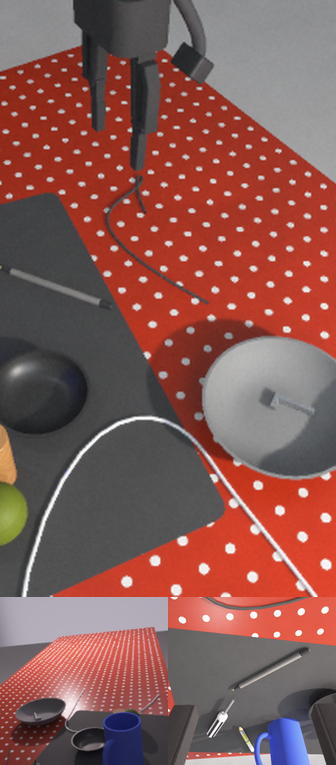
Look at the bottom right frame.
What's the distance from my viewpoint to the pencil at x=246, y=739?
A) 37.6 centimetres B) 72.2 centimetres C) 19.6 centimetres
A
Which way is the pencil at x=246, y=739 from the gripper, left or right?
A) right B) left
B
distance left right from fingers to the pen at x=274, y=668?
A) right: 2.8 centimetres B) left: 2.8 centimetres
A
